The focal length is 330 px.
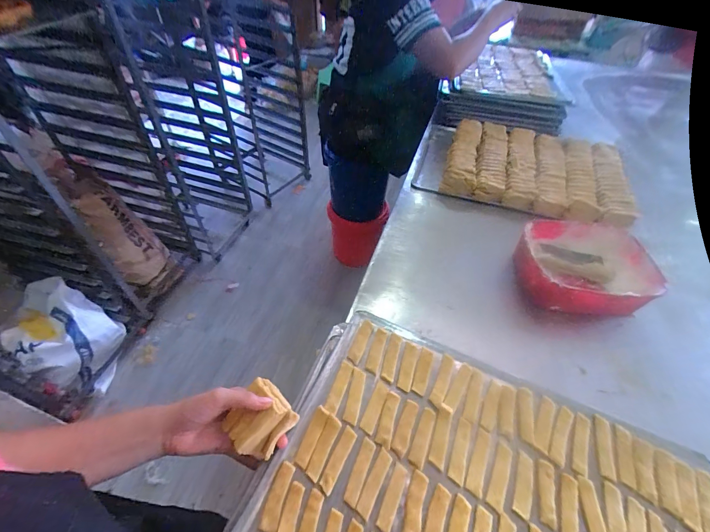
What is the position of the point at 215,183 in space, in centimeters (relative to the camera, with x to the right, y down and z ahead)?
(-74.8, -44.0, 177.0)

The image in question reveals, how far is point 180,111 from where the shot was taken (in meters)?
1.422

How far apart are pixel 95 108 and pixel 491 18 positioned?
1.259 metres

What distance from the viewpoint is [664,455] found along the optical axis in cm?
37.7

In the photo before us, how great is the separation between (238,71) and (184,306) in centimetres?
128.4

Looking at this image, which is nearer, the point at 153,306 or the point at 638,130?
the point at 638,130

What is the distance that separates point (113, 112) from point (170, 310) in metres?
0.802

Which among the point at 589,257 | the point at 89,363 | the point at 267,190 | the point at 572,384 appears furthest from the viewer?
the point at 267,190

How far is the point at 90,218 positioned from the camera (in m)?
1.209

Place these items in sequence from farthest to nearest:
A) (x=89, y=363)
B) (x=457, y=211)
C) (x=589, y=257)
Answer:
(x=89, y=363)
(x=457, y=211)
(x=589, y=257)

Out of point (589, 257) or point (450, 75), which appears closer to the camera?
point (589, 257)

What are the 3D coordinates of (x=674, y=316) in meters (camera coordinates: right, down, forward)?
(0.529, 0.083, 0.547)

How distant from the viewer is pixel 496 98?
0.958 m

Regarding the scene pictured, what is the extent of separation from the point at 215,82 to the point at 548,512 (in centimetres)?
169.5

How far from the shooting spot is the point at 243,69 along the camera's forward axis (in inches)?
67.19

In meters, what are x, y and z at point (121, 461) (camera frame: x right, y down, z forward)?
(-0.230, 0.193, 0.325)

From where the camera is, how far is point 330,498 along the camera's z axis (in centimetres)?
33.7

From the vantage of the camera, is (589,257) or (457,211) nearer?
(589,257)

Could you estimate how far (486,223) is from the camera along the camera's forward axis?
2.385 ft

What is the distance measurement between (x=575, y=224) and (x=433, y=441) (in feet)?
1.575

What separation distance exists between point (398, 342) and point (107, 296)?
1.230 metres

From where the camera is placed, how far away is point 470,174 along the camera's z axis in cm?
74.2

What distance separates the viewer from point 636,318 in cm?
54.2
